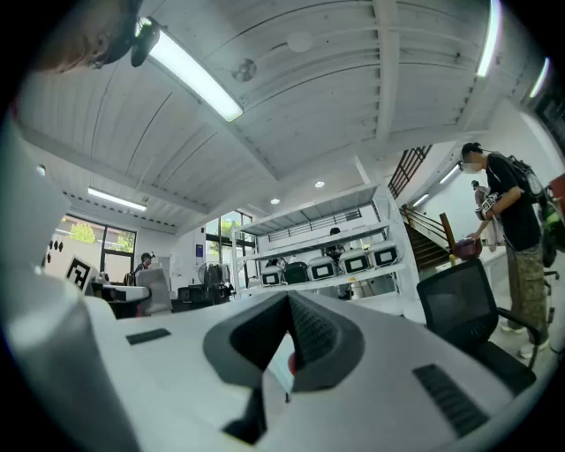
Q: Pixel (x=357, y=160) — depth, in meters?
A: About 1.856 m from the camera.
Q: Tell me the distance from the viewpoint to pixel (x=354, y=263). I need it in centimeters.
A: It's 129.2 cm away.
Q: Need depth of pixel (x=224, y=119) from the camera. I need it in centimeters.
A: Pixel (x=224, y=119) sits about 120.2 cm away.
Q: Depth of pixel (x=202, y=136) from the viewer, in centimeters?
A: Roughly 140.2 cm.
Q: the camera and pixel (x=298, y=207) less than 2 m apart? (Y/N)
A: Y.
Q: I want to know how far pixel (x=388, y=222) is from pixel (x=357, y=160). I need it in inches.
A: I get 50.1 in.
